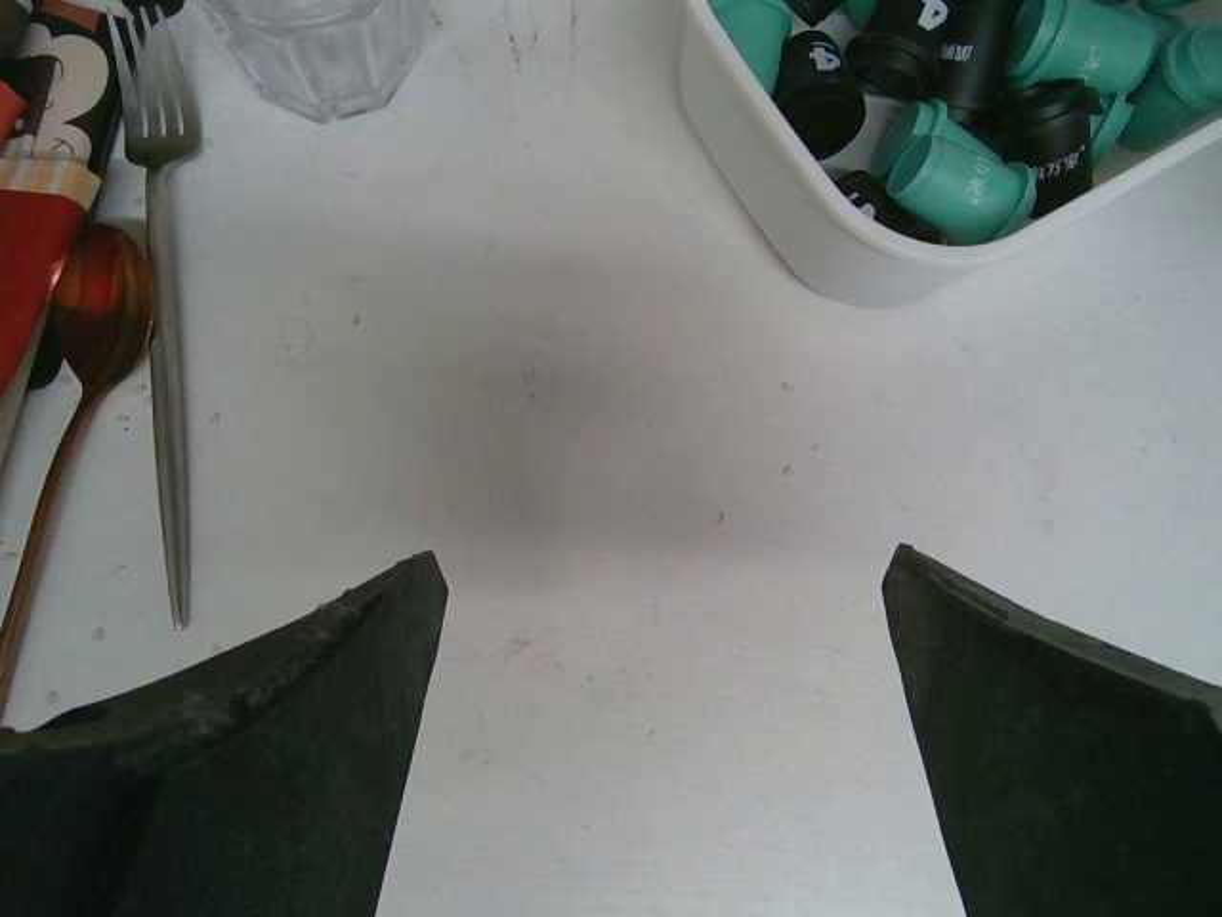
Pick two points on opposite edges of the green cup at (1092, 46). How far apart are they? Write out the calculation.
Actual span ~ 5.2 cm
Edge pixels: (1014, 40), (1155, 52)
Span in pixels = sqrt((1155 - 1014)**2 + (52 - 40)**2) = 142 px
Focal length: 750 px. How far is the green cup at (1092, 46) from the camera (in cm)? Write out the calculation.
Distance from the camera = focal length * actual span / span in pixels = 750 * 5.2 / 142 = 27.5 cm
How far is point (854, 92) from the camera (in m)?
0.28
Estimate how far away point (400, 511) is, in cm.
25.8
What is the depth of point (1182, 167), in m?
0.32
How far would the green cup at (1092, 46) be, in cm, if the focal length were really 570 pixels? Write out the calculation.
Distance from the camera = focal length * actual span / span in pixels = 570 * 5.2 / 142 = 20.9 cm
